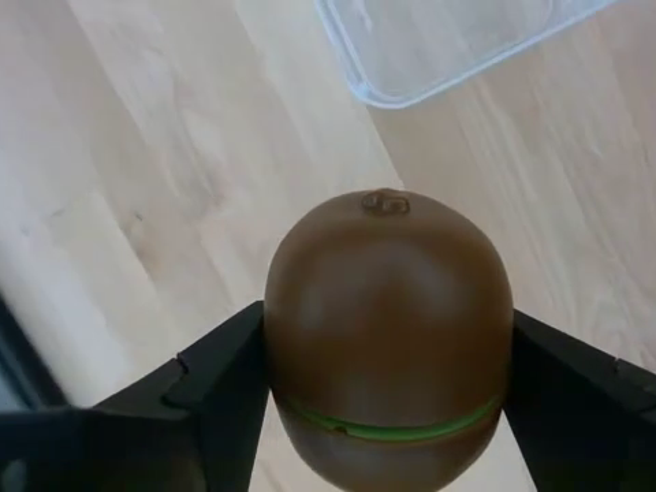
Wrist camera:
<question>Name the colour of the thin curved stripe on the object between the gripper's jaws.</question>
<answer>The stripe is green.</answer>
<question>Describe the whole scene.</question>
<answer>A dark gripper holds a smooth brown, rounded object that looks like a kiwi, with a thin green line across its lower part. Below it is a pale wooden surface with visible grain. Part of a clear plastic container shows at the top, and a dark edge is visible at the left.</answer>
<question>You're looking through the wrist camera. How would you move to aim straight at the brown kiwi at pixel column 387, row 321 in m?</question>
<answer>left by 0.003, up by 0.018</answer>
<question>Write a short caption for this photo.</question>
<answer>A robotic gripper holds a rounded object above a wooden surface.</answer>
